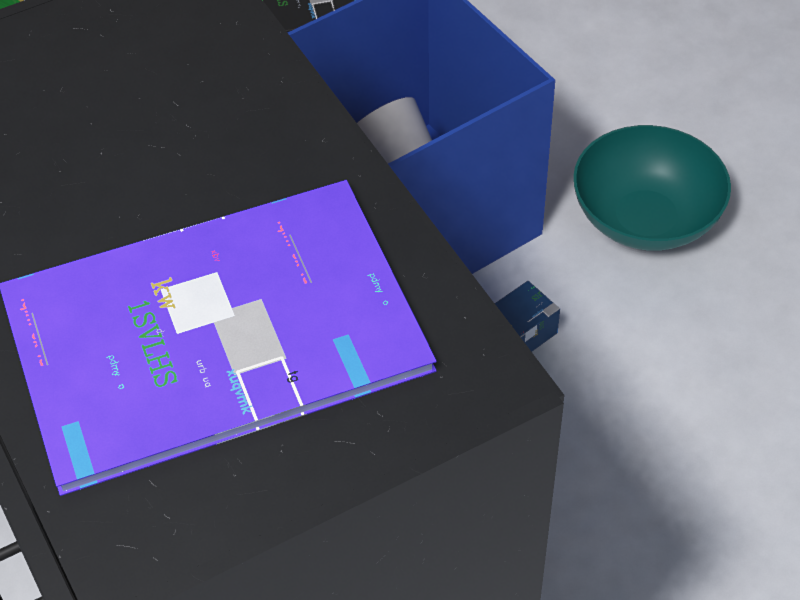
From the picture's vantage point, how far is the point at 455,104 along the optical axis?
1574 mm

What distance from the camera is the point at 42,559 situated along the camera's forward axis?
76.2 centimetres

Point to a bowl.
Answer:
[651, 186]

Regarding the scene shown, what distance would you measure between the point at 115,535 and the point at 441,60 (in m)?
0.886

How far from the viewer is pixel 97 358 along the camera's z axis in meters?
0.826

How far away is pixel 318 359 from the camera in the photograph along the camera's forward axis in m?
0.823

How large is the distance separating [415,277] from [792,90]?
3.091 feet

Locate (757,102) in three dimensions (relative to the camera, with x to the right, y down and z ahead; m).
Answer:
(0.397, -0.219, 1.668)

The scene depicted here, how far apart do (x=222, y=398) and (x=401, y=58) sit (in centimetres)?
80.6

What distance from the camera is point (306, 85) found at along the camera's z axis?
968 millimetres

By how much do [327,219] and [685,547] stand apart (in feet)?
1.962

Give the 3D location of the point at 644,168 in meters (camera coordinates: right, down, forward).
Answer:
(0.259, -0.140, 1.592)

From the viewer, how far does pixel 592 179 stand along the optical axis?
1.571 metres

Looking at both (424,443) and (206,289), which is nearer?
(424,443)

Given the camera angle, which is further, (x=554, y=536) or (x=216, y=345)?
(x=554, y=536)

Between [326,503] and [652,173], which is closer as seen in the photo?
[326,503]

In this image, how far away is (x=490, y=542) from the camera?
0.893 m

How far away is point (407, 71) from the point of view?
156.9 centimetres
